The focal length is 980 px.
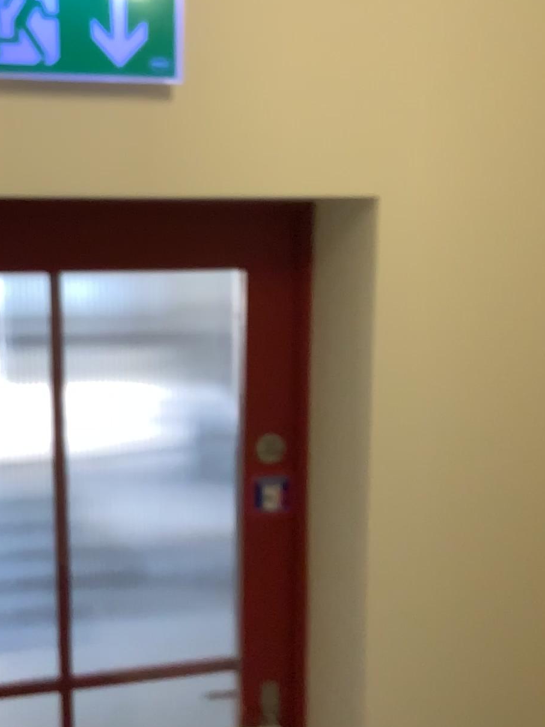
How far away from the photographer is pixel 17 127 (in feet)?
4.81

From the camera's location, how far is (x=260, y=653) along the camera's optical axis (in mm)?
2098

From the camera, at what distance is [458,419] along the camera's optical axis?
1.77 metres

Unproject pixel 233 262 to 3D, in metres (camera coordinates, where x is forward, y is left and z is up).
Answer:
(1.95, 0.08, 0.20)

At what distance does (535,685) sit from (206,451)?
1634 mm

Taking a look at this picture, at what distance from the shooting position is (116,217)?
1.87 metres

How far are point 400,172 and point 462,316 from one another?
0.28 m

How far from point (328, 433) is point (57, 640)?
2.42 ft

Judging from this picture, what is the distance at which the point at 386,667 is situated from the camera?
181 cm

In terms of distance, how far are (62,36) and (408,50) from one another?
57 centimetres

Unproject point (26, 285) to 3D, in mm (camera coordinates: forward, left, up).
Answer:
(1865, 474, 152)

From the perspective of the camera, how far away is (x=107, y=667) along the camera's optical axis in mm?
2154

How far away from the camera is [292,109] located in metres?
1.59

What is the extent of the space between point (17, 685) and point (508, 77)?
1.54 meters

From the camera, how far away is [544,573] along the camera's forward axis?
74.1 inches

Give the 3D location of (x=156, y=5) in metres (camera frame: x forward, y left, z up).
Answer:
(1.45, 0.17, 0.53)

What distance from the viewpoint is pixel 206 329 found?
340 cm

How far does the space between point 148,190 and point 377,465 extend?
627 millimetres
